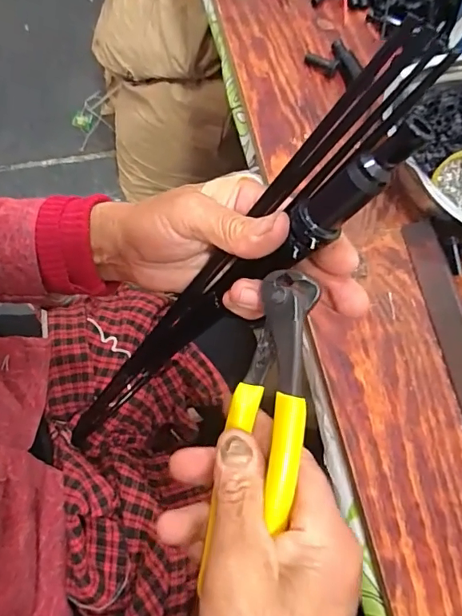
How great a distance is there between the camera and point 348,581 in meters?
0.198

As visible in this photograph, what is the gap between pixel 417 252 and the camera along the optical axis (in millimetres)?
505

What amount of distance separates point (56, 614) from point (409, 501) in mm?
347

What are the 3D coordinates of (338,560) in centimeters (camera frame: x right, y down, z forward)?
(3.8, 9.9, 20.1)

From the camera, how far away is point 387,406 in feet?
1.511

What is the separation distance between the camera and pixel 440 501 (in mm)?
443

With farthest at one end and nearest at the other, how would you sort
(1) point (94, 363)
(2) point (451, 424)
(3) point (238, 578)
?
(1) point (94, 363) → (2) point (451, 424) → (3) point (238, 578)

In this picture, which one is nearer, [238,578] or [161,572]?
[238,578]

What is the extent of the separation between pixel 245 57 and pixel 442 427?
0.437m

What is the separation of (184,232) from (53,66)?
154.3 centimetres

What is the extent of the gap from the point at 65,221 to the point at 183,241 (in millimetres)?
95

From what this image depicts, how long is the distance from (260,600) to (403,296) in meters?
0.363

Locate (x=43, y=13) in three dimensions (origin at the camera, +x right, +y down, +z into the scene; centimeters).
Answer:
(-68.2, -105.4, 154.1)

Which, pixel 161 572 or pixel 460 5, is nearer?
pixel 161 572

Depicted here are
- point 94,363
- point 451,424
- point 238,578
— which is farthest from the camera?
point 94,363

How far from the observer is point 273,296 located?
0.246 m

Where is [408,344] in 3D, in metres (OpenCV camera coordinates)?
(0.154, 0.033, 0.482)

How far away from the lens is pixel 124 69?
104.0 centimetres

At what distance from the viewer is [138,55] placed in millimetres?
984

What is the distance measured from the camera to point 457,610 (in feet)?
1.389

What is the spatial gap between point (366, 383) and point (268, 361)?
0.782 ft

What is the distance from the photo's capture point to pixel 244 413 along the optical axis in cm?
24.7

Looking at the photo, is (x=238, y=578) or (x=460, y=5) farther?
(x=460, y=5)
